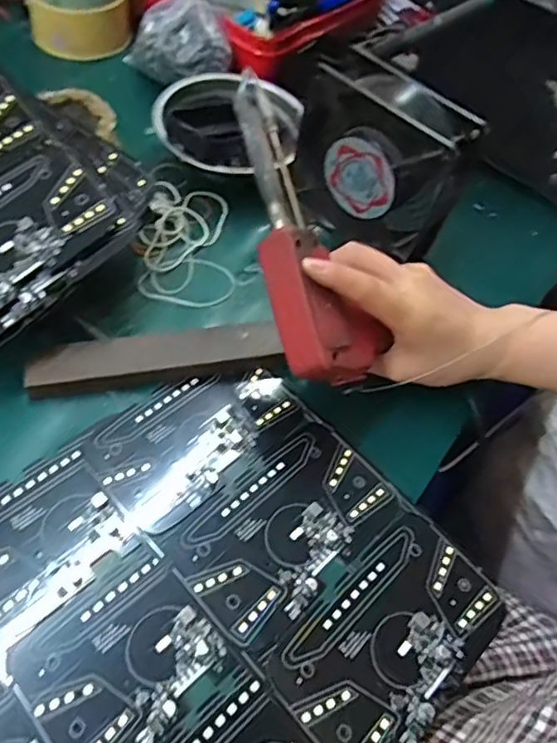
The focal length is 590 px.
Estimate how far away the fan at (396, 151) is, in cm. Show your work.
Opposite edges: (367, 43), (367, 243)
Real span ≈ 14.7 cm
Apparent span = 243 - 43 = 200 px
Depth = focal length · real span / apparent span = 590 · 14.7 / 200 = 43.4 cm
